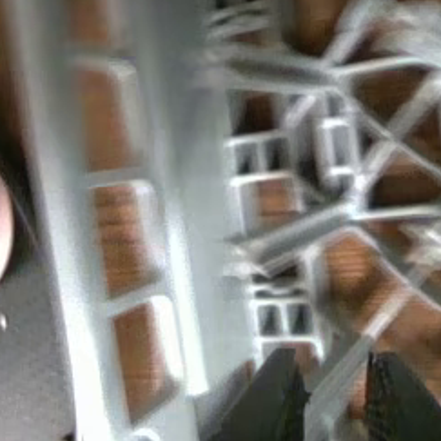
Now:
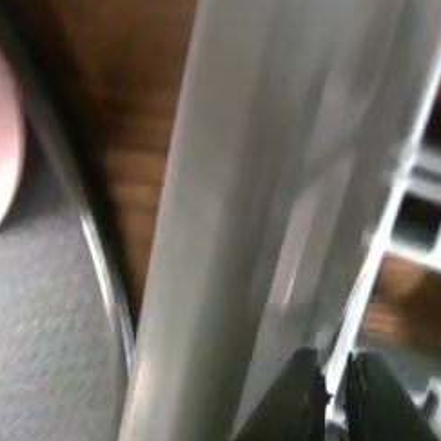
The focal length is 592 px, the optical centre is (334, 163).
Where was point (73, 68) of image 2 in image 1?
[28, 176]
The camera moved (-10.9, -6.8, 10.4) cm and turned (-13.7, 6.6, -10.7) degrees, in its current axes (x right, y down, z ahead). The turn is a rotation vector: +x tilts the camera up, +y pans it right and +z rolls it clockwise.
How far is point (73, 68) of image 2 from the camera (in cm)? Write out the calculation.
Same point in image 1: (28, 176)
Lens distortion: small
Without the rotation = (28, 176) rotated by (13.7, -6.6, 10.7) degrees = (-61, -42)
Shift in x = -61 - 73 = -134 px
Pixels from centre = -61 - 334 = -395 px
Depth = (focal length × move right - pixels from centre × move ahead) / shift = (592 × (-10.9) - (-395) × 10.4) / (-134) = (-6452.8 - (-4108)) / (-134) = -2344.8 / (-134) = 17.5 cm
